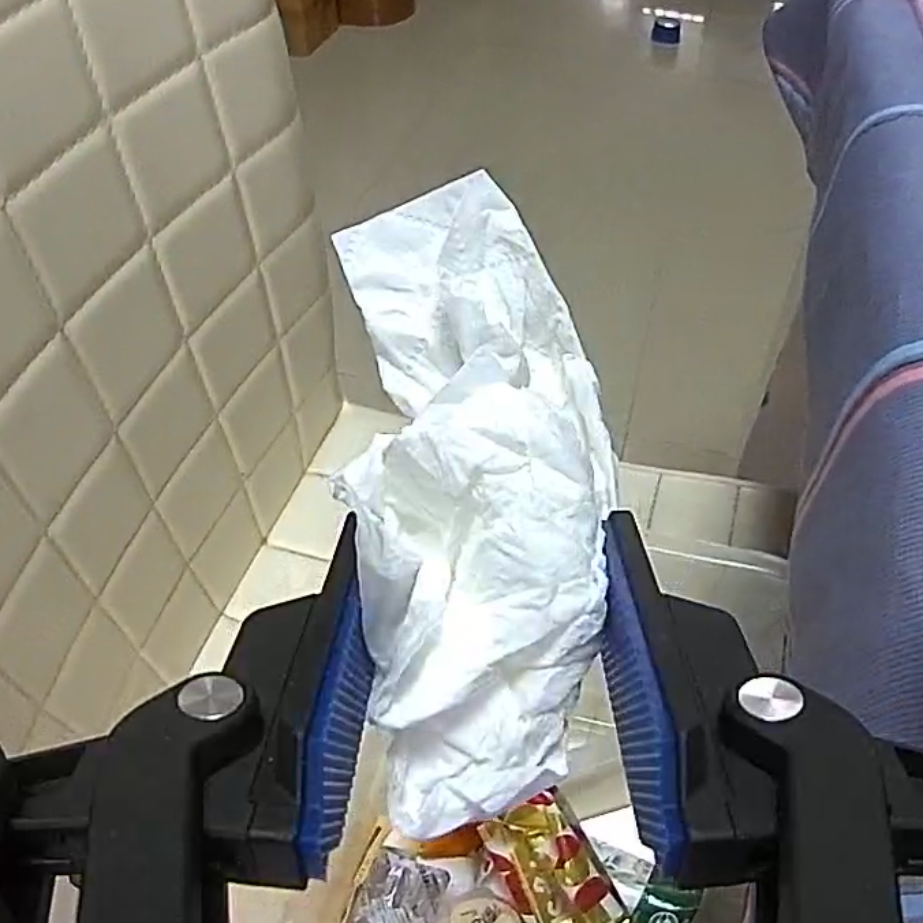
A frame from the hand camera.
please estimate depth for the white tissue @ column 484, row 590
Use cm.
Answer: 10.2 centimeters
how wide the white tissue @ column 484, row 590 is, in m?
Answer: 0.036 meters
